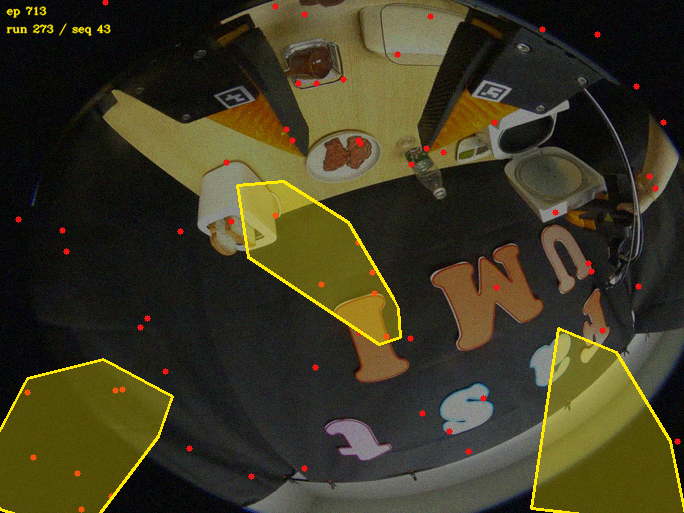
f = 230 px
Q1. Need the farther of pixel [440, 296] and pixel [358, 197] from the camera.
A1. pixel [358, 197]

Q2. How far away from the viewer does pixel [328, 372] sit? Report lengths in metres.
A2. approx. 0.683 metres

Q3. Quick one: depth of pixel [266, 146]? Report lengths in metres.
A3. approx. 0.438 metres

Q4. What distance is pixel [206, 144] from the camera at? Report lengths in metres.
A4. approx. 0.360 metres

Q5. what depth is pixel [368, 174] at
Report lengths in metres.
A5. approx. 0.685 metres

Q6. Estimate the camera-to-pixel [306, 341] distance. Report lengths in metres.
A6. approx. 0.724 metres

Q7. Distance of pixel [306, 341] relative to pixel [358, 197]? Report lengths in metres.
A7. approx. 0.616 metres

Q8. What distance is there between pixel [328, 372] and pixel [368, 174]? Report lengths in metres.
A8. approx. 0.757 metres

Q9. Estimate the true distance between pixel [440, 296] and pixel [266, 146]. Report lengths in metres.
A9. approx. 0.697 metres

